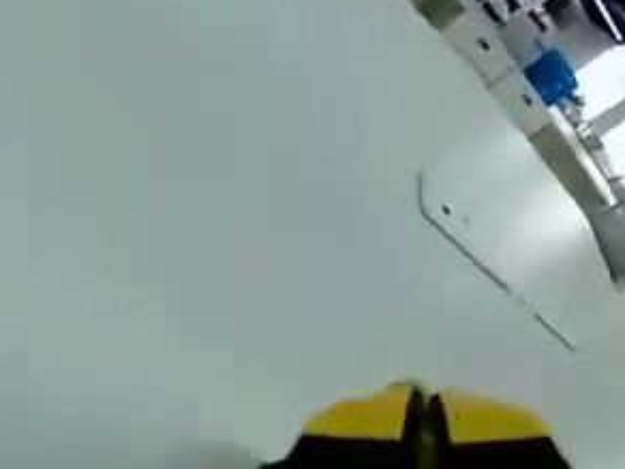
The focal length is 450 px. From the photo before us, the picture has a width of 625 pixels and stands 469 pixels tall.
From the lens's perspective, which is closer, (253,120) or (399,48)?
(253,120)

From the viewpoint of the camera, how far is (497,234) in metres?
0.440

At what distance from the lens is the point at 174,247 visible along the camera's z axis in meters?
0.172

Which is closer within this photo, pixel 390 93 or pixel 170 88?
pixel 170 88

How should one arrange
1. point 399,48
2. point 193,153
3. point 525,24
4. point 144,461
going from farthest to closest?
1. point 525,24
2. point 399,48
3. point 193,153
4. point 144,461

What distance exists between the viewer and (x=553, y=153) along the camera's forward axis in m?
2.484

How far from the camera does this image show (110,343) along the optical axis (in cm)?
13.5

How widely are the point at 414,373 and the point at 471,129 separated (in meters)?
0.448

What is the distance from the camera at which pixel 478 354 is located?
29.3 centimetres

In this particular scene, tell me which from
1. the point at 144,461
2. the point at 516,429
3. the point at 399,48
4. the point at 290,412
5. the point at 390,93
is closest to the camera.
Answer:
the point at 516,429

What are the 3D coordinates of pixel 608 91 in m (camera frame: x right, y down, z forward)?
(4.242, -2.100, 5.281)

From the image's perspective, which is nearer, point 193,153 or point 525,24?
point 193,153

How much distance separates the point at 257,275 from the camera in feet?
0.646

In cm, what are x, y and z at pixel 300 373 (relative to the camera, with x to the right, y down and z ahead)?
(-0.7, 5.8, 18.4)

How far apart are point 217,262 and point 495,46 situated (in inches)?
89.51

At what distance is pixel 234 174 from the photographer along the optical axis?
217 millimetres

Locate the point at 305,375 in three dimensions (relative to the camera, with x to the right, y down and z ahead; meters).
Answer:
(-0.005, 0.059, 0.184)

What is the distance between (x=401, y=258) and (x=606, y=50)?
24.268 feet

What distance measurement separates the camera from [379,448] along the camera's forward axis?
84 millimetres

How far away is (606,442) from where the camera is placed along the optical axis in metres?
0.384

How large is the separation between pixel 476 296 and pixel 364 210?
12.6 cm

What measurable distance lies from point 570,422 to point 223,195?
360mm

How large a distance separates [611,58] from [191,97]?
7.491m
